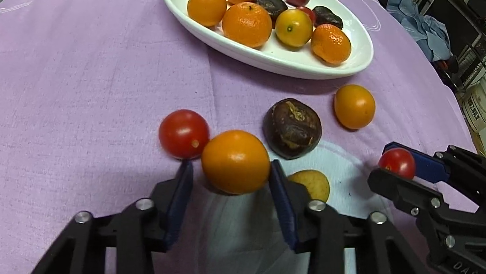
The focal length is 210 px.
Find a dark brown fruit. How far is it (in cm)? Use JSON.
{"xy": [292, 129], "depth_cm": 13.2}
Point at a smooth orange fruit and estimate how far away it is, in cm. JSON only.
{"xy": [354, 103], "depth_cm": 15.2}
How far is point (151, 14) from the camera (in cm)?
20.0
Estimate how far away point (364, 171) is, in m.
0.146
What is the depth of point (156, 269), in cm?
8.6
